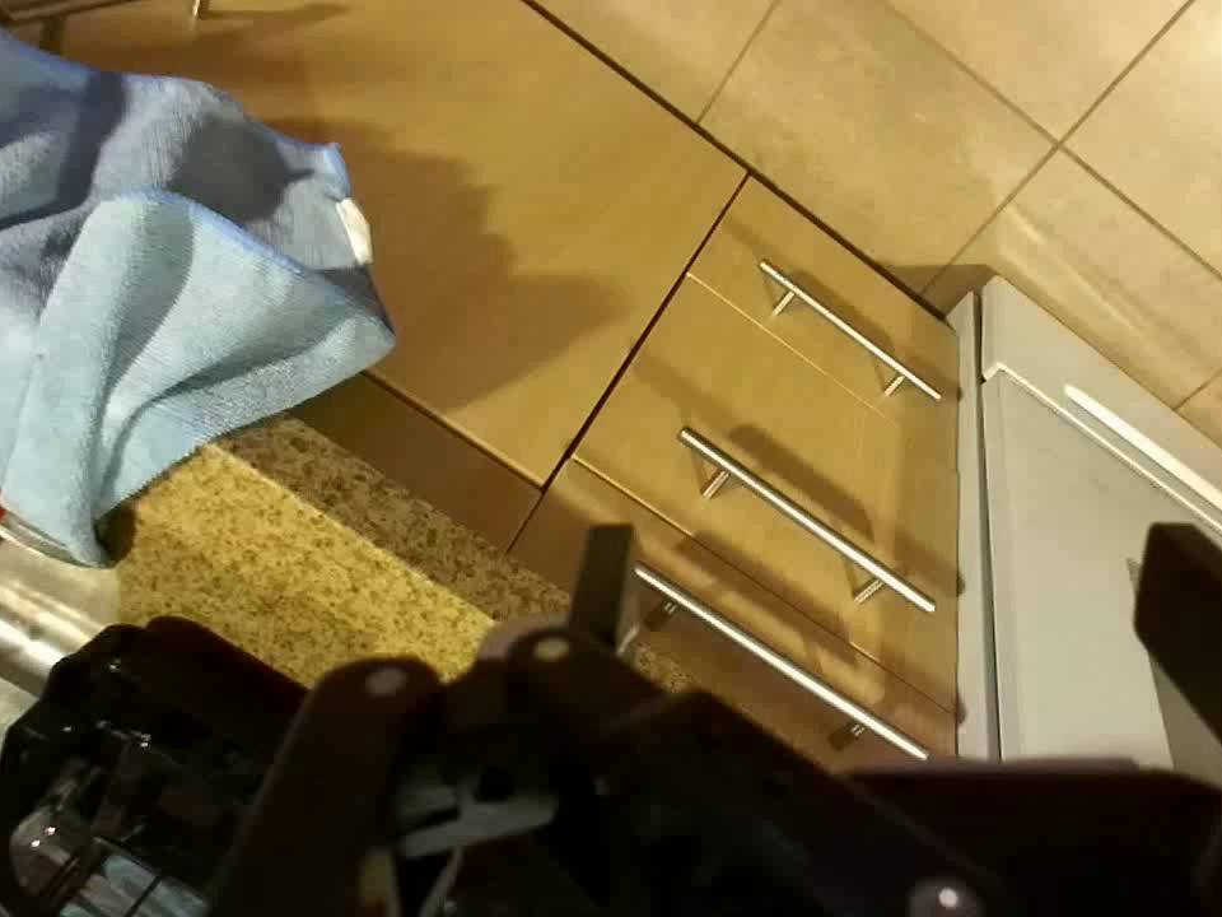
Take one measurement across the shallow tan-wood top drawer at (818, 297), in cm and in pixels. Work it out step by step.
Physical span ≈ 30.4 cm
Opposite edges: (720, 224), (956, 401)
Span in pixels = √((956 − 720)² + (401 − 224)²) = 295 px
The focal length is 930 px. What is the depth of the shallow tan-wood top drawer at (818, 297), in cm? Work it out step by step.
Distance from the camera = focal length × physical span ÷ span in pixels = 930 × 30.4 ÷ 295 = 95.8 cm
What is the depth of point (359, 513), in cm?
40.7
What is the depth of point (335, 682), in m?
0.106
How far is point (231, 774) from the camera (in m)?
0.414
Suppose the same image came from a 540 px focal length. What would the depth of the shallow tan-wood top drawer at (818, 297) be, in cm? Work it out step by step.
Distance from the camera = focal length × physical span ÷ span in pixels = 540 × 30.4 ÷ 295 = 55.6 cm
